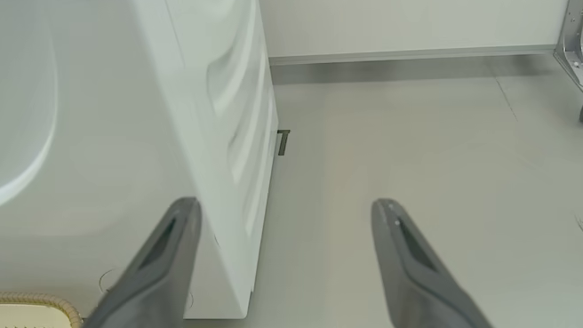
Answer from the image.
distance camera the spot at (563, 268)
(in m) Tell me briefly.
Roughly 0.555 meters from the viewpoint.
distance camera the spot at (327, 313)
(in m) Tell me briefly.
Roughly 0.536 meters from the viewpoint.
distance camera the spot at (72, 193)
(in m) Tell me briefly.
Roughly 0.380 meters from the viewpoint.
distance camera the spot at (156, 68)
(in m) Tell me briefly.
Roughly 0.301 meters from the viewpoint.
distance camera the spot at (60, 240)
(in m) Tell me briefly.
Roughly 0.426 meters from the viewpoint.
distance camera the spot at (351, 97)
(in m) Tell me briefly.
Roughly 0.918 meters from the viewpoint.
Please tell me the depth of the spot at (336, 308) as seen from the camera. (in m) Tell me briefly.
Looks like 0.541 meters.
